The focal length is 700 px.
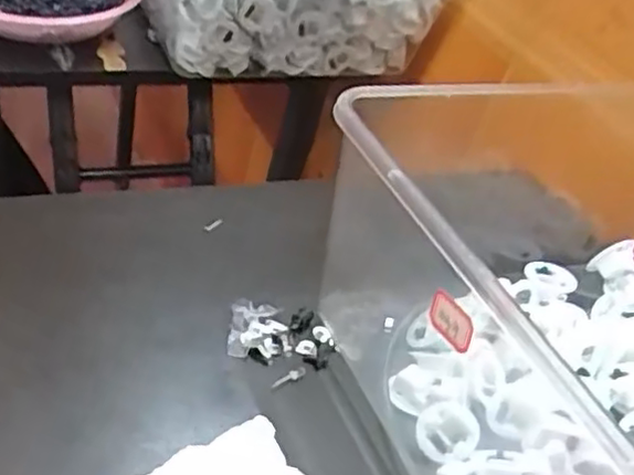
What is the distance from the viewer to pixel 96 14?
637mm

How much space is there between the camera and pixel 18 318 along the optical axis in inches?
15.70

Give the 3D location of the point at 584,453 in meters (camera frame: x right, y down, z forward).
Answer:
(0.142, 0.119, 0.401)

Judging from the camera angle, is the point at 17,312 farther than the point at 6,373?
Yes

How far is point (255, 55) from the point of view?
69.4cm

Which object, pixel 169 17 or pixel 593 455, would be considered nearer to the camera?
pixel 593 455

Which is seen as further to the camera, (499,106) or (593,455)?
(499,106)

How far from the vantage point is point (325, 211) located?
1.770 feet

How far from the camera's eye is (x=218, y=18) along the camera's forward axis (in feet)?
2.070

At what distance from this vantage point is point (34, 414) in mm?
342

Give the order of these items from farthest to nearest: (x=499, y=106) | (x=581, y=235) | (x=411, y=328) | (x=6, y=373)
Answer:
(x=499, y=106) > (x=581, y=235) > (x=411, y=328) > (x=6, y=373)

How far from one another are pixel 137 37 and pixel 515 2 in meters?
0.340

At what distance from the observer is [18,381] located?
357 mm

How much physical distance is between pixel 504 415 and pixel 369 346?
8.6cm

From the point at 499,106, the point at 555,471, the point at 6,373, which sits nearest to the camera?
the point at 6,373

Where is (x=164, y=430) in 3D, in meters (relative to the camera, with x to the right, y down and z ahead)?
(-0.081, 0.103, 0.356)

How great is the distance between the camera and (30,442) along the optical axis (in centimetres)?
32.5

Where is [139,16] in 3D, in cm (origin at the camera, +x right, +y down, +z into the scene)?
(-17.7, -21.5, 70.2)

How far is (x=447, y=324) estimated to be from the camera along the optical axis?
31.8 cm

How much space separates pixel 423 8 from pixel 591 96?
19.4 cm

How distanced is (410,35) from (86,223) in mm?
387

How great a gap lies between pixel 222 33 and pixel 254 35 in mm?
46

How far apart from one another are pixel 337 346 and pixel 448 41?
0.395 meters
